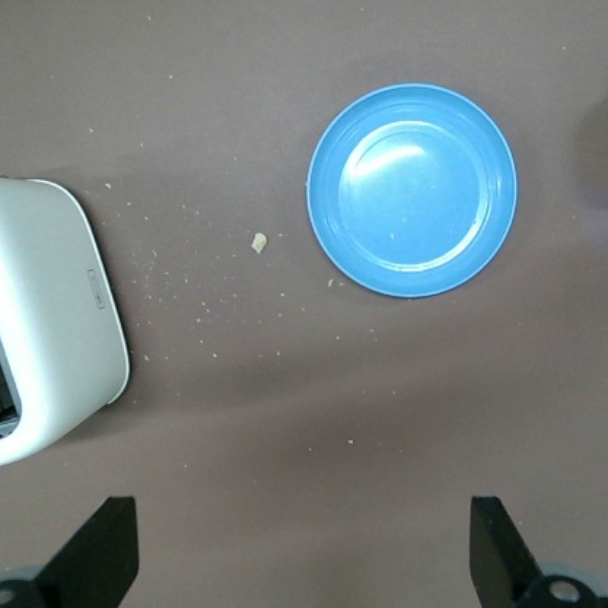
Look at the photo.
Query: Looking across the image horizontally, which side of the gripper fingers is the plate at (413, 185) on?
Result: Right
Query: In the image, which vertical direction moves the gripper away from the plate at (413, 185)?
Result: Down
